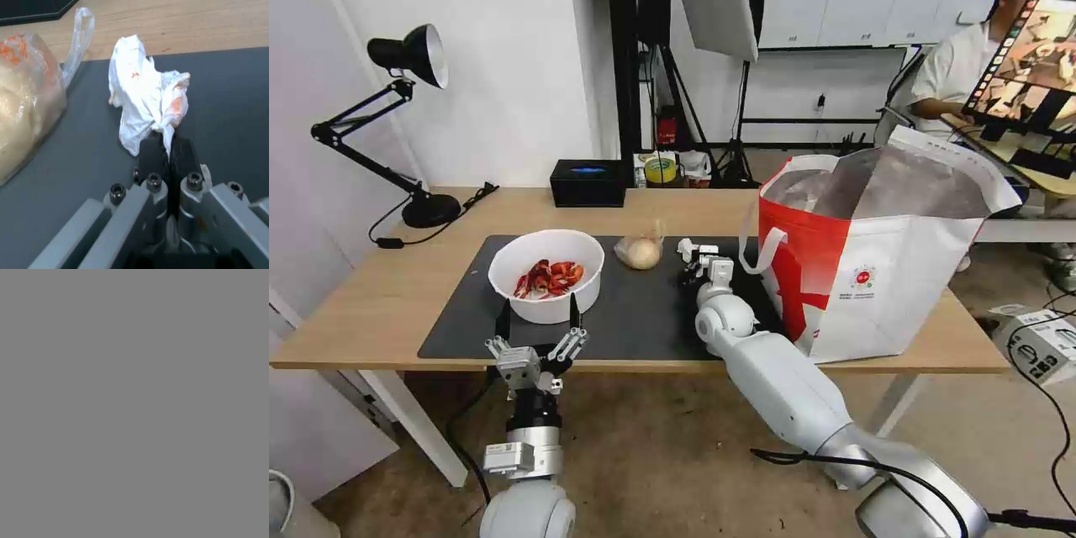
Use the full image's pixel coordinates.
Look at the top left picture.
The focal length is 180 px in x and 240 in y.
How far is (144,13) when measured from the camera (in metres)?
0.304

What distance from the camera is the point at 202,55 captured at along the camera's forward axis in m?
0.190

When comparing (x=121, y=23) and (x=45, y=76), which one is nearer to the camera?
(x=45, y=76)

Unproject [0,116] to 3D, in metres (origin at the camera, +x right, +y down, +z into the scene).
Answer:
(-0.082, -0.008, 0.117)

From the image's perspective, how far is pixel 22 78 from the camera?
0.130m

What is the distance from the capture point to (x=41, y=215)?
4.26 inches

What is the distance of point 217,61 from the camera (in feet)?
0.580

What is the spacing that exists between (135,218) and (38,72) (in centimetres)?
11.7

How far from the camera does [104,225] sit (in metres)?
0.076

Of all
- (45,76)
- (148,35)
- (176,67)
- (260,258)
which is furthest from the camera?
(148,35)

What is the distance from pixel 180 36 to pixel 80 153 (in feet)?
0.566

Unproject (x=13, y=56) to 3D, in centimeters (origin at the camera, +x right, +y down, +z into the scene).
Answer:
(-8.7, -4.3, 13.8)

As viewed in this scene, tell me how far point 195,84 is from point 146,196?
11.0 cm

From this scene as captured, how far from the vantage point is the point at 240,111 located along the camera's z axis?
13.2cm

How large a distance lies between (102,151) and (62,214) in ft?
0.128

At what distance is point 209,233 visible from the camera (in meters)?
0.080

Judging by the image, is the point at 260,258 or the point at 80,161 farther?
the point at 80,161
